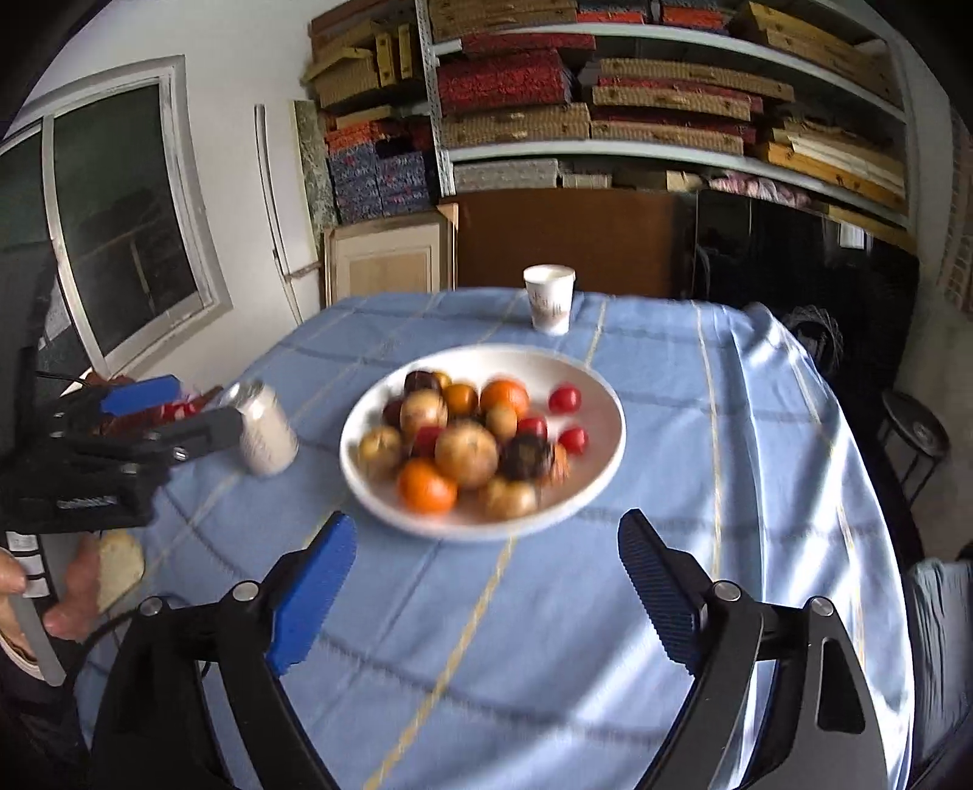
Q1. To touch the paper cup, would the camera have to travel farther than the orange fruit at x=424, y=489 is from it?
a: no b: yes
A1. b: yes

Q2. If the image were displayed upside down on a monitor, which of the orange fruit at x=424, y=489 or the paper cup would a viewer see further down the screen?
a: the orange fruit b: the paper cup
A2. b: the paper cup

